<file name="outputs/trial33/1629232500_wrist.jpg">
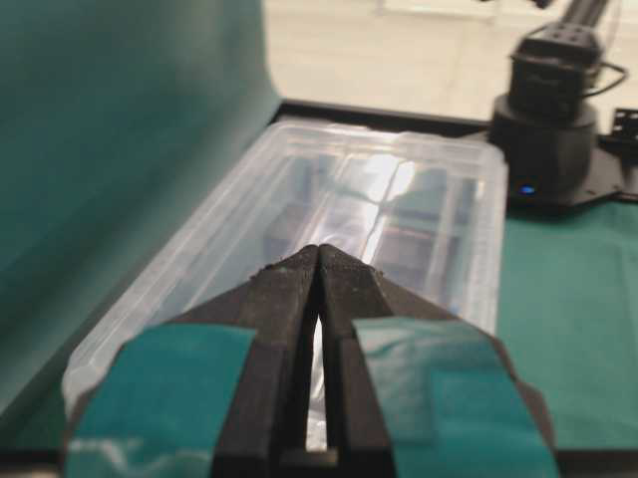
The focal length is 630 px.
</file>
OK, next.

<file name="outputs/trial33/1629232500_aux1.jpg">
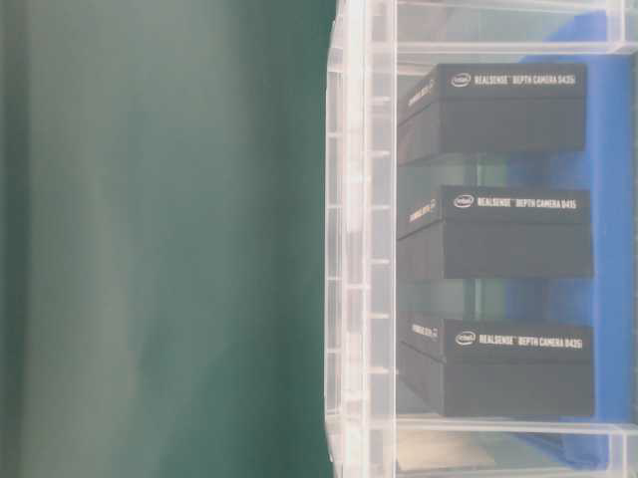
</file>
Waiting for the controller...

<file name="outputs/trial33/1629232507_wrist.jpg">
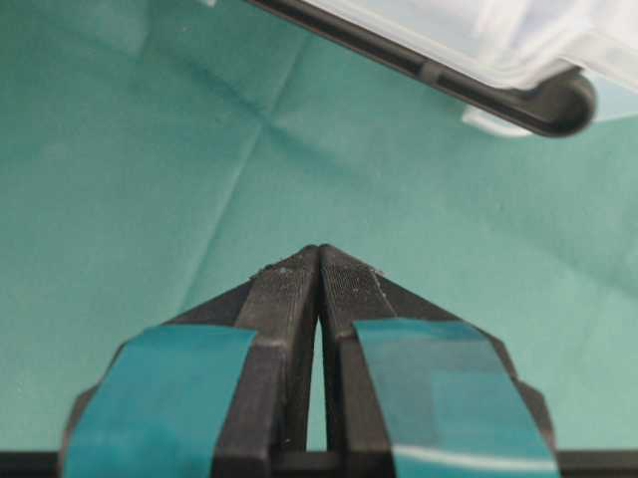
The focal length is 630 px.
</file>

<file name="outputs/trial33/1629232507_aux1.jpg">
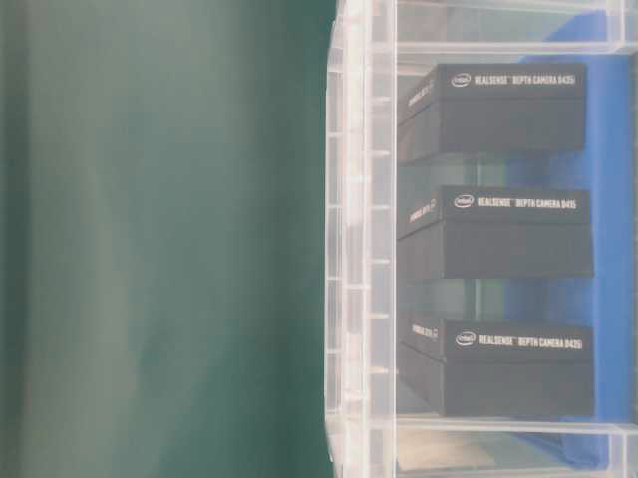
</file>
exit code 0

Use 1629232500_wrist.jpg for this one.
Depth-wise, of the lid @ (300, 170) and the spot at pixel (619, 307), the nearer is the lid @ (300, 170).
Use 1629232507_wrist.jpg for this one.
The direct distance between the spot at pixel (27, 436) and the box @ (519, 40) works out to 27.8 centimetres.
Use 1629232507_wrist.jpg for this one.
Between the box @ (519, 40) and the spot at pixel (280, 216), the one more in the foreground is the box @ (519, 40).
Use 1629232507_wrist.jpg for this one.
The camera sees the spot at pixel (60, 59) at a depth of 28.7 centimetres.
